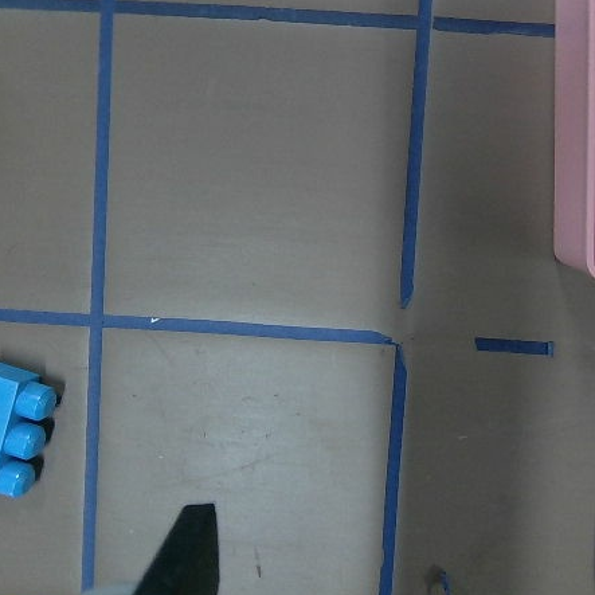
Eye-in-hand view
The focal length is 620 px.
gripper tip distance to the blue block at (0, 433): 16.4 in
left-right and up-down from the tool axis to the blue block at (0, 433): left 11.2 in, down 3.3 in
